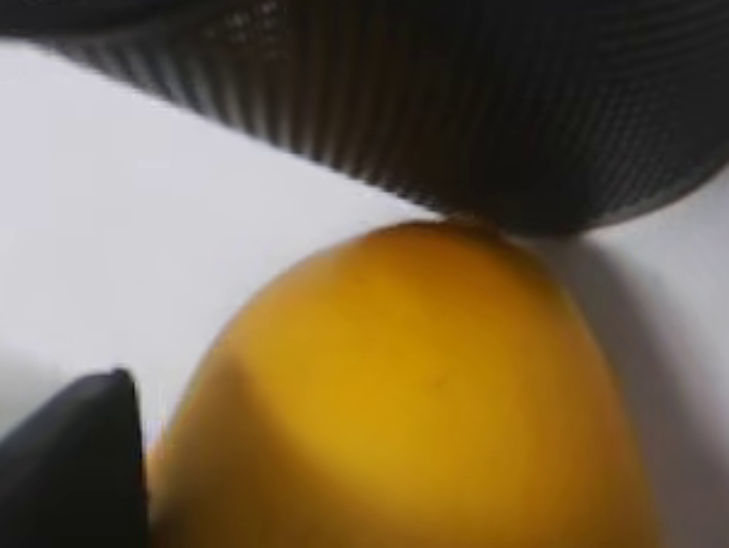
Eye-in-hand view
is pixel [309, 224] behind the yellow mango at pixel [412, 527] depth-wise Yes
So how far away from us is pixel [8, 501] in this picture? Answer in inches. 3.8in
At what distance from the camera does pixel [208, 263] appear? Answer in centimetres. 18.6cm
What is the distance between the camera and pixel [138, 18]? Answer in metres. 0.077m
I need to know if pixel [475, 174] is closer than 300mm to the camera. Yes
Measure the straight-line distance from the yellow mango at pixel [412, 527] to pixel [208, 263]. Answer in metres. 0.086m
